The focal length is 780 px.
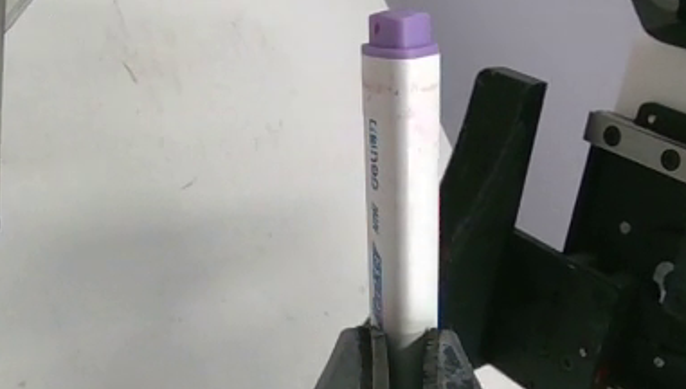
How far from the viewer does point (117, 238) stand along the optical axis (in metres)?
0.388

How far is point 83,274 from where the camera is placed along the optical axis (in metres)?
0.367

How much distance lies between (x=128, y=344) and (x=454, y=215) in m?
0.198

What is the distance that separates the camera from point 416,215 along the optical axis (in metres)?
0.136

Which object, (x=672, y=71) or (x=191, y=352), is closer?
(x=672, y=71)

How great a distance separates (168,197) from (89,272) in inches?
2.65

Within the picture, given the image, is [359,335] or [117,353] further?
[117,353]

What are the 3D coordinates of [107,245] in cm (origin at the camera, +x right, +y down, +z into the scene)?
(-11.1, 2.5, 38.3)

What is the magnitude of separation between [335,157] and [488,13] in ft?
0.860

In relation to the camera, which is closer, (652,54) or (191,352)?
(652,54)

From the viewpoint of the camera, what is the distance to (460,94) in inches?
29.03

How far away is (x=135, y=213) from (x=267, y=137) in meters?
0.117

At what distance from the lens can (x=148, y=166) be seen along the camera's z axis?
420 millimetres

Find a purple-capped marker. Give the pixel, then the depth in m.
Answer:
(398, 193), 0.135 m

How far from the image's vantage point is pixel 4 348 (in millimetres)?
327

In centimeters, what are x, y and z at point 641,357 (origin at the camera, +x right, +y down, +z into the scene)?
(9.1, 4.9, 22.8)

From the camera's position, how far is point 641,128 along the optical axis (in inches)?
8.43

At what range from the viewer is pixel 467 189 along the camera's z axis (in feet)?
0.766
